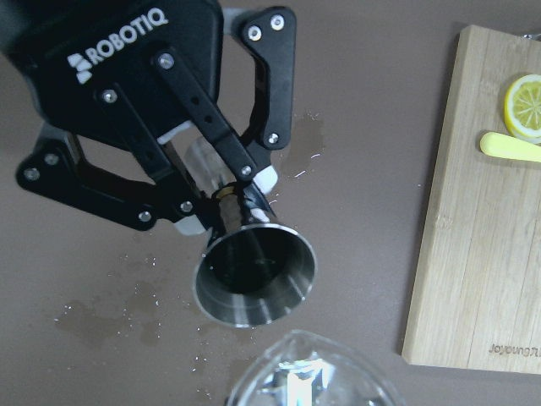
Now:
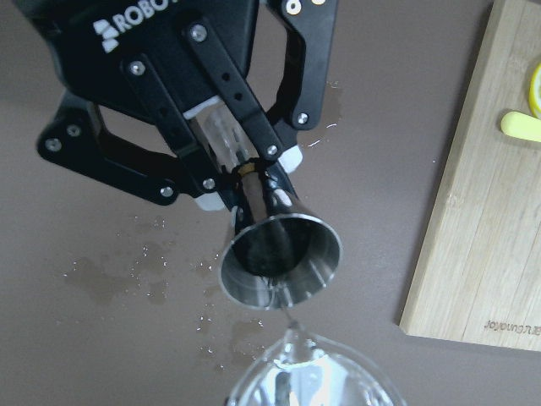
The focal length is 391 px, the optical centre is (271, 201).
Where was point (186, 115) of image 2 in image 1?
[160, 140]
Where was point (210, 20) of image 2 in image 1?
[177, 49]
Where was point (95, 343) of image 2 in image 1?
[88, 391]
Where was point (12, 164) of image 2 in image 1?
[3, 210]
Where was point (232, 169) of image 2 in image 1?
[211, 194]
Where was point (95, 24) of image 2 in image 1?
[69, 57]
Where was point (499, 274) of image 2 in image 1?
[497, 295]
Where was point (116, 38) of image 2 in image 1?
[89, 70]
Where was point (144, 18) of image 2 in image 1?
[115, 50]
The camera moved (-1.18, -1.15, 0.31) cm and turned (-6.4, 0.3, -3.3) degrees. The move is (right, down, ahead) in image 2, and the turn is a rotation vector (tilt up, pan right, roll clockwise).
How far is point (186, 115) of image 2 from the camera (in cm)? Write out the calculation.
Match in image 1: (160, 140)
Lens distortion: small
With the camera's turn undone = (160, 140) rotated by (6.4, -0.3, 3.3) degrees = (160, 88)
Disparity in y = 88 - 115 = -27 px
Pixels from centre = 88 - 201 = -113 px
Depth = (focal length * move down - pixels from centre * move ahead) / disparity = (391 * (-1.15) - (-113) * 0.31) / (-27) = (-449.65 - (-35.03)) / (-27) = -414.62 / (-27) = 15.4 cm
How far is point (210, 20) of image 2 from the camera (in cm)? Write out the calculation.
Match in image 1: (177, 49)
Lens distortion: small
With the camera's turn undone = (177, 49) rotated by (6.4, -0.3, 3.3) degrees = (180, -10)
Disparity in x = 180 - 210 = -30 px
Pixels from centre = 180 - 271 = -91 px
Depth = (focal length * move right - pixels from centre * move ahead) / disparity = (391 * (-1.18) - (-91) * 0.31) / (-30) = (-461.38 - (-28.21)) / (-30) = -433.17 / (-30) = 14.4 cm
